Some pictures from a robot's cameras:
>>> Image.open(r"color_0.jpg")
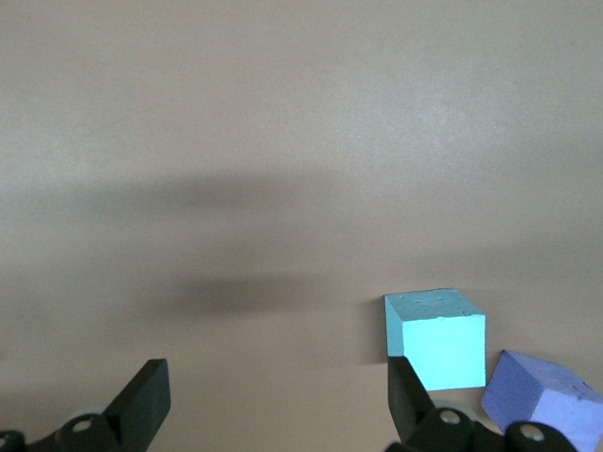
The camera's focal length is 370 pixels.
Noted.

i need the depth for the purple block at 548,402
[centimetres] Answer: 28.6
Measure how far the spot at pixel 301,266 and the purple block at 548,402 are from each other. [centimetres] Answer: 22.1
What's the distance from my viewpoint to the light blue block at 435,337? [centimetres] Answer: 27.6
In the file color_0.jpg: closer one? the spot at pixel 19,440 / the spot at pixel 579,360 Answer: spot at pixel 19,440
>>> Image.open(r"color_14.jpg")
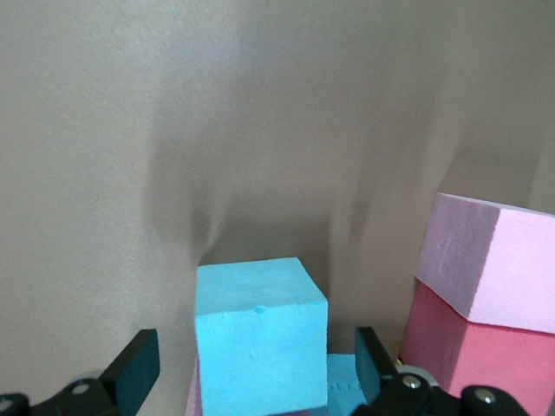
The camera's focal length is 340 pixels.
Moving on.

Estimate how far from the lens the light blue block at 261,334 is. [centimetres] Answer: 14.7
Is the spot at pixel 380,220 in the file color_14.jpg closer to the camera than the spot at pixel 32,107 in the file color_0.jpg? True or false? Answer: true
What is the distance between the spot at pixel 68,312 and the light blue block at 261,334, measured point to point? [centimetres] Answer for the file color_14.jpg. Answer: 12.1
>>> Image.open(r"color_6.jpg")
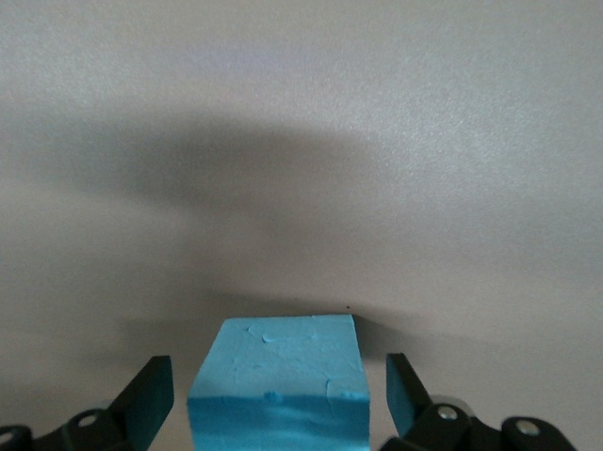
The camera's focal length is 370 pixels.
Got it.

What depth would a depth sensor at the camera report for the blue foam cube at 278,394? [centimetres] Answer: 11.4
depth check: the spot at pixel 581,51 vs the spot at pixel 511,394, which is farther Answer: spot at pixel 511,394
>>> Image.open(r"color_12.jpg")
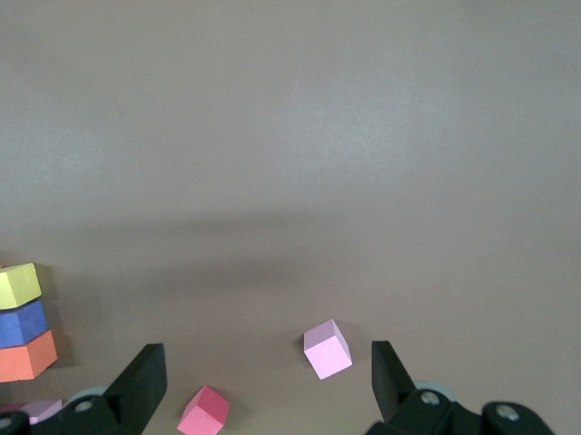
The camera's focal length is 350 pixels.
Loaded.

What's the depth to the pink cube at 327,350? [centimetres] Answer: 57.5
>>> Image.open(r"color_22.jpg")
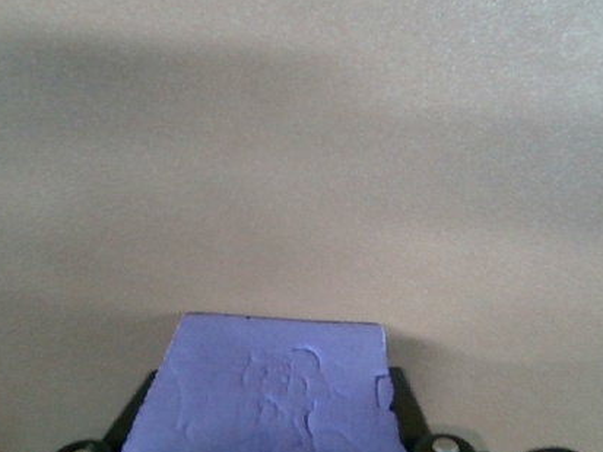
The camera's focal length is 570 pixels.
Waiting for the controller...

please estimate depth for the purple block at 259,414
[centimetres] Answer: 12.4
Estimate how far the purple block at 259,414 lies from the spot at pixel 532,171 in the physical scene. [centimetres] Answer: 9.2
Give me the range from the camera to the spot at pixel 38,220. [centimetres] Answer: 15.9
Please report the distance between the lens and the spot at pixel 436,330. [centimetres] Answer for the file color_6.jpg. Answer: 17.1
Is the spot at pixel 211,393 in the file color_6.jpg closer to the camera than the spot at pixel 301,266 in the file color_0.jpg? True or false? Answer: true
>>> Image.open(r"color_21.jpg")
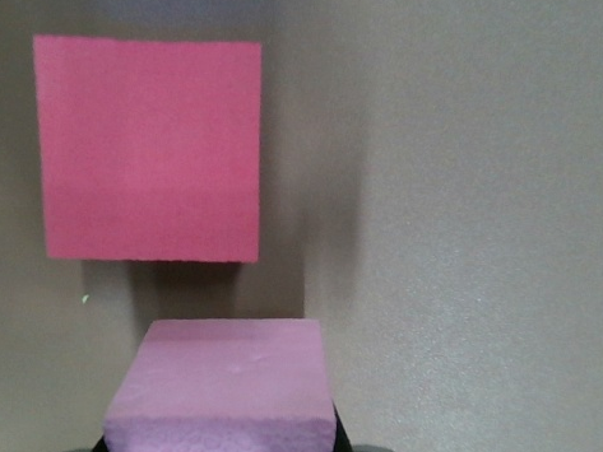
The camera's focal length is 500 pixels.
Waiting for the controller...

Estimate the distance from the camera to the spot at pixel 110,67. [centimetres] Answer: 12.6
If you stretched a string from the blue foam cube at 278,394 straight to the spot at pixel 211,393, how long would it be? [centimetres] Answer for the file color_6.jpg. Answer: 2.1
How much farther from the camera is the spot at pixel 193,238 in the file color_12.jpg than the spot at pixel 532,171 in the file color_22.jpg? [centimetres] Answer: 46.7
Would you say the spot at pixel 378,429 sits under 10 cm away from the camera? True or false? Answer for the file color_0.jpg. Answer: false
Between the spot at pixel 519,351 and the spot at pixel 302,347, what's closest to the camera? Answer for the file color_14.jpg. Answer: spot at pixel 302,347
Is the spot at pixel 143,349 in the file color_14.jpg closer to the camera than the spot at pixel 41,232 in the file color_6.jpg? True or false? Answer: true
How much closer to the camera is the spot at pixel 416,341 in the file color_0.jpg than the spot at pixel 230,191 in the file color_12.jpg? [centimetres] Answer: 32.6
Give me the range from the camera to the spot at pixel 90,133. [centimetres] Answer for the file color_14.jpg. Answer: 17.3
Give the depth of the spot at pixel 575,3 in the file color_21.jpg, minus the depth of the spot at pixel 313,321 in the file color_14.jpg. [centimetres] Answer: 2.9
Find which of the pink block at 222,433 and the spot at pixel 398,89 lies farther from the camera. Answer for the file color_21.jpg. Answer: spot at pixel 398,89
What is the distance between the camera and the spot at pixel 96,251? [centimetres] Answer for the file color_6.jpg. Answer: 16.8
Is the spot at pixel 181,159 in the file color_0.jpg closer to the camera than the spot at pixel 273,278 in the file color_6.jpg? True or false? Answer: false
